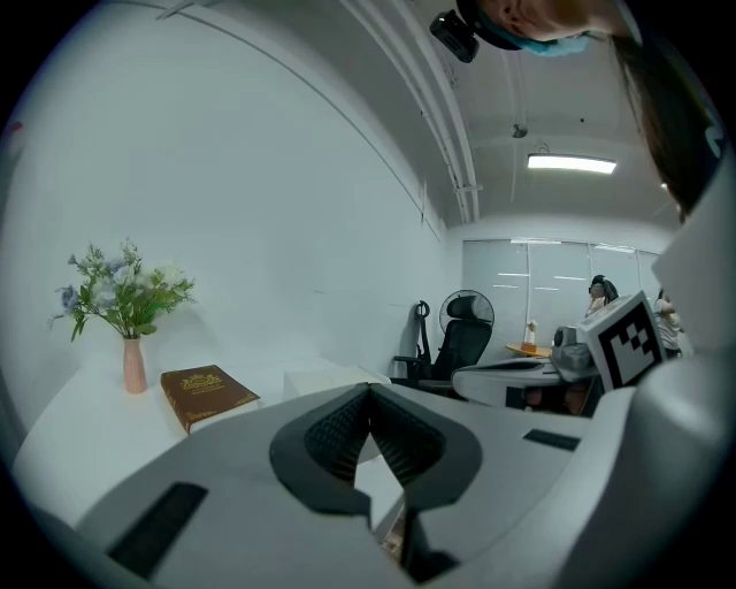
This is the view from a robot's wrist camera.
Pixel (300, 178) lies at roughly 0.66 m from the camera.
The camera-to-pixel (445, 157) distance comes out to 1.55 m.
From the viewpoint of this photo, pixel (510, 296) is 2.30 m away.
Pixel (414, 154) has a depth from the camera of 1.74 m.
